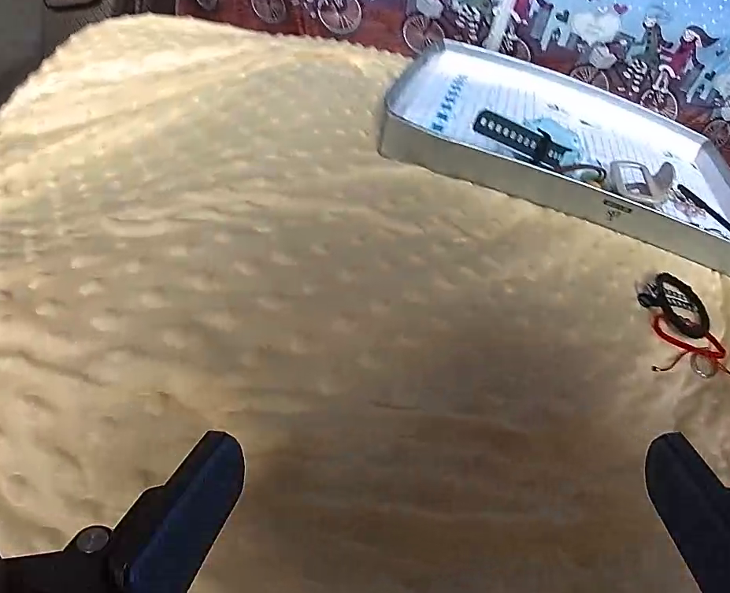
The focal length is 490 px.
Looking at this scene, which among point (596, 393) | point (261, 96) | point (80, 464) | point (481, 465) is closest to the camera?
point (80, 464)

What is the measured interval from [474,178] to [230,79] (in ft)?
0.750

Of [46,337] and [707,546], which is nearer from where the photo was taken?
[707,546]

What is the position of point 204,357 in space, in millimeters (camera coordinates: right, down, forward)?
(-61, 23, 174)

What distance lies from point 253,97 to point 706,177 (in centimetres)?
47.8

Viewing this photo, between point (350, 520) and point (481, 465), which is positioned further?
point (481, 465)

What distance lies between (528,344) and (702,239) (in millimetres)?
201

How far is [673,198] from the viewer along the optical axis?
0.381 metres

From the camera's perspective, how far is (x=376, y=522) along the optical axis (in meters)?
0.149

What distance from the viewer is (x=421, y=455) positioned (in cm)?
17.3

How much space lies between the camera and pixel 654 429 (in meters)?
0.211

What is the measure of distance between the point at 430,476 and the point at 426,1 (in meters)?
0.953

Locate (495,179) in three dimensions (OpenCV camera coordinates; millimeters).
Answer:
(92, -84, 332)

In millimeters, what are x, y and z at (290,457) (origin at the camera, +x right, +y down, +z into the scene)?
(-27, 55, 161)

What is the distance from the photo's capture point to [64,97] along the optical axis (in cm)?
38.0

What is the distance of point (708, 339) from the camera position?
0.873 ft

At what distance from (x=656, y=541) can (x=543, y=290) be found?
15.5 centimetres

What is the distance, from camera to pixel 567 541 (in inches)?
6.25

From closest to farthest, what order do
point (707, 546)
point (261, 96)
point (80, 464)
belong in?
point (707, 546)
point (80, 464)
point (261, 96)

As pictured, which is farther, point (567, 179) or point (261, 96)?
point (261, 96)

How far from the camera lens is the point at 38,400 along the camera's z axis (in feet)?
0.479

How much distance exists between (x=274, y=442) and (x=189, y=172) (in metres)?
0.179

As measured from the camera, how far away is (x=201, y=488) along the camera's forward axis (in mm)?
89
